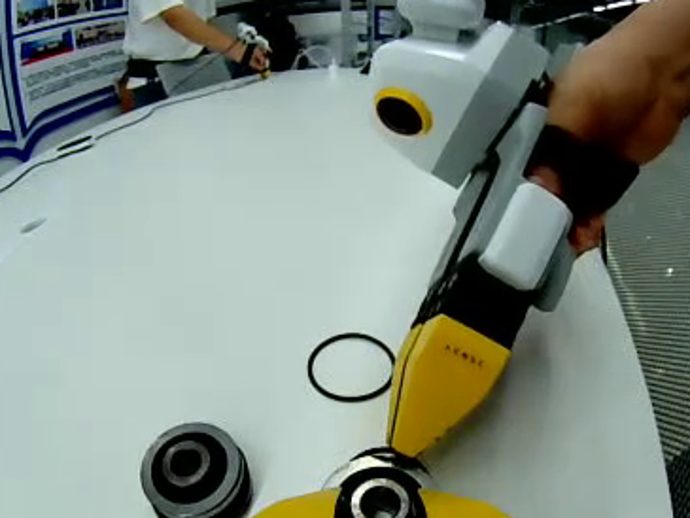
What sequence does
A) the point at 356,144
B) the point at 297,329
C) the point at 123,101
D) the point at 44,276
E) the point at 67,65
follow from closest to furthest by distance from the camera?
the point at 297,329
the point at 44,276
the point at 356,144
the point at 67,65
the point at 123,101

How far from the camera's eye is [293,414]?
166 millimetres

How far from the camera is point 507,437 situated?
0.485ft

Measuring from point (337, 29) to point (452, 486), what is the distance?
256.8 cm

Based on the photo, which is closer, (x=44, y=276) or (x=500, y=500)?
(x=500, y=500)

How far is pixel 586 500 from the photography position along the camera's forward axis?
11.6 centimetres

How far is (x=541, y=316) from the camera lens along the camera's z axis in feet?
0.700

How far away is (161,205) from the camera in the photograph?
382mm

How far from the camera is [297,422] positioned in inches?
6.41

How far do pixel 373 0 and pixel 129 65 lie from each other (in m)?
2.047

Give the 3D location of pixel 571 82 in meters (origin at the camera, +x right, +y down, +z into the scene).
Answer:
(0.093, -0.078, 0.138)

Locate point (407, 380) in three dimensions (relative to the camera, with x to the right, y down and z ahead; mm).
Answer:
(20, 38, 121)

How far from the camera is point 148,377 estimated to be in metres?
0.186

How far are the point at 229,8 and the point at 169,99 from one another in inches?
58.34

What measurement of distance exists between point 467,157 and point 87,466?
0.737ft

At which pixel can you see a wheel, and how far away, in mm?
(380, 507), 114 mm

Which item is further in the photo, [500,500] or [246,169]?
[246,169]

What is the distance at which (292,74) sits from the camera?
145.0cm
